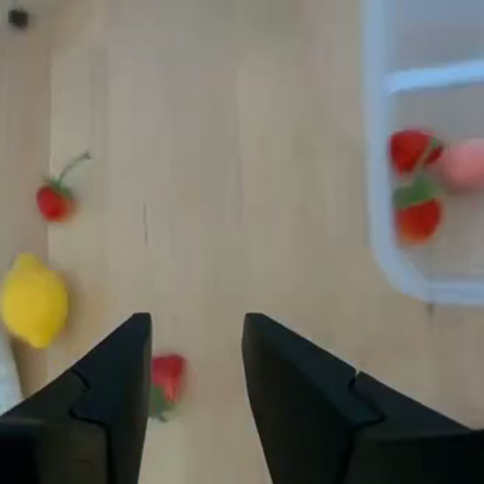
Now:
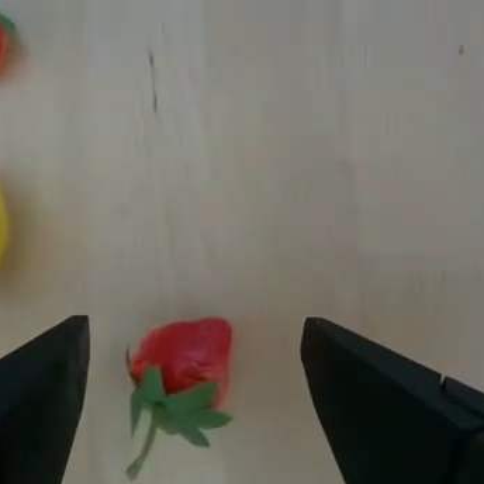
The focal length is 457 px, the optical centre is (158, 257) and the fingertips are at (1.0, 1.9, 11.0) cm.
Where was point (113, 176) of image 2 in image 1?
[123, 272]
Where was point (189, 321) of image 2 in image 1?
[158, 354]
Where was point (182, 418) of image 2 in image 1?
[156, 407]
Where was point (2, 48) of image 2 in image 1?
[67, 207]
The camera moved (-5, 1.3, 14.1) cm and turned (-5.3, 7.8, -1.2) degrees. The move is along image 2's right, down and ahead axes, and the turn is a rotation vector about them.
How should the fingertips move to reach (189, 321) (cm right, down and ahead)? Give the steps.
Same point in image 1: (158, 354)
Lens distortion: small
Without the rotation = (158, 354) rotated by (5.3, -7.8, 1.2) degrees = (94, 311)
Shift in x = 94 − 189 = -95 px
Pixels from centre = 94 − 158 = -64 px
Depth = (focal length × move right − pixels from centre × move ahead) / shift = (457 × (-5) − (-64) × 14.1) / (-95) = (-2285 − (-902.4)) / (-95) = -1382.6 / (-95) = 14.6 cm
Right of the camera = (x − centre x) × depth / focal length = (189 − 158) × 14.6 / 457 = 1.0 cm
Down from the camera = (y − centre y) × depth / focal length = (321 − 257) × 14.6 / 457 = 2.0 cm
From the fingertips = (right, down, depth) − fingertips = (1.0, 2.0, 14.6) − (1.0, 1.9, 11.0) = (0.0, 0.1, 3.6) cm
Would closing now pinch that exact spot? no
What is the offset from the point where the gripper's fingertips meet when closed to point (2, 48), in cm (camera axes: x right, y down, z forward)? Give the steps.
Same point in image 1: (67, 207)
Lens distortion: small
Without the rotation = (67, 207) rotated by (5.3, -7.8, 1.2) degrees = (0, 158)
Shift in y = 158 − 48 = 110 px
Pixels from centre = 158 − 257 = -99 px
Depth = (focal length × move down − pixels from centre × move ahead) / shift = (457 × 1.3 − (-99) × 14.1) / 110 = (594.1 − (-1395.9)) / 110 = 1990 / 110 = 18.1 cm
Right of the camera ≈ -6.3 cm
Down from the camera ≈ -8.4 cm
From the fingertips = (right, down, depth) − fingertips = (-6.3, -8.4, 18.1) − (1.0, 1.9, 11.0) = (-7.3, -10.3, 7.1) cm
Would closing now pinch that exact spot? no
